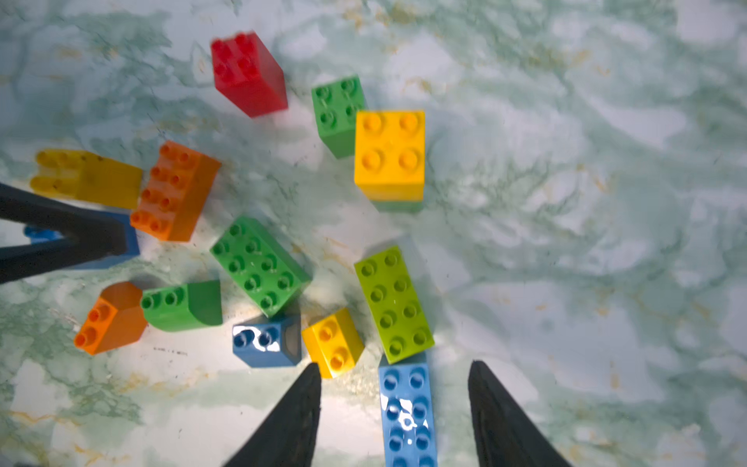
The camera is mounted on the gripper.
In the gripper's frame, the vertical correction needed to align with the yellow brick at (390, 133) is 7.1 cm up.
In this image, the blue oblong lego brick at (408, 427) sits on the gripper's right.
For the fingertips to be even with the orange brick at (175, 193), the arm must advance 11.3 cm.
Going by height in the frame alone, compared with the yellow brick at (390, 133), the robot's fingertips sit lower.
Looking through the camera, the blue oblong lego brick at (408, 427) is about 15.6 cm away.
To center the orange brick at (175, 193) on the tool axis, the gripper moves 15.4 cm left and 2.6 cm up.
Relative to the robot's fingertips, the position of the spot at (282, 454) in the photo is lower.
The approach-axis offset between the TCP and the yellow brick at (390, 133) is 6.0 cm.
